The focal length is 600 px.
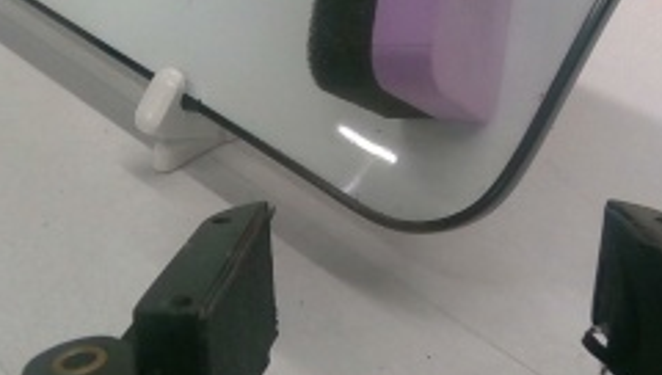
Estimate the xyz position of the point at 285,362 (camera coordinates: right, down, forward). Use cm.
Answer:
(-1.2, 4.8, 16.5)

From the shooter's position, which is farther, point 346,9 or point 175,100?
point 175,100

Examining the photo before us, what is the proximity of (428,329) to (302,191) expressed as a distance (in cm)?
6.8

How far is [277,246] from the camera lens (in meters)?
0.195

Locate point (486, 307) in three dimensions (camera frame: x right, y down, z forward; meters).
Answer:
(0.048, 0.037, 0.180)

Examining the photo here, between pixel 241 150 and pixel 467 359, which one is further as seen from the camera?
pixel 241 150

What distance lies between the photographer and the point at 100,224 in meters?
0.200

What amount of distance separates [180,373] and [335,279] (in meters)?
0.117

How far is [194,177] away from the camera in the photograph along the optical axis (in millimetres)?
218

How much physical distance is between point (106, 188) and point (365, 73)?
0.125 m

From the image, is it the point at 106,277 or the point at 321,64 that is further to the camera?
the point at 106,277

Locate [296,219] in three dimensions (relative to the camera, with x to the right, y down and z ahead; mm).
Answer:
(-11, 11, 204)

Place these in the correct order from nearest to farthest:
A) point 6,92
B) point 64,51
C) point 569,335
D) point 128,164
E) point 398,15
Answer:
point 398,15 → point 569,335 → point 128,164 → point 6,92 → point 64,51

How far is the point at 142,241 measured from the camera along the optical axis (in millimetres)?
196

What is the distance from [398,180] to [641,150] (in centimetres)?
13.2

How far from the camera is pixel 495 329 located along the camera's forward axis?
17.4 centimetres

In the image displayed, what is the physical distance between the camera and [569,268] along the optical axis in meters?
0.192

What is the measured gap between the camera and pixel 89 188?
8.34 inches

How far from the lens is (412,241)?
19.8 cm

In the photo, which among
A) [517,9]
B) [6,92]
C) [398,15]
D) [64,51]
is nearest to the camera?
[398,15]

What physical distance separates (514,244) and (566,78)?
0.230ft

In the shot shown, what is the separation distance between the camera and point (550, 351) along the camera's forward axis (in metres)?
0.169
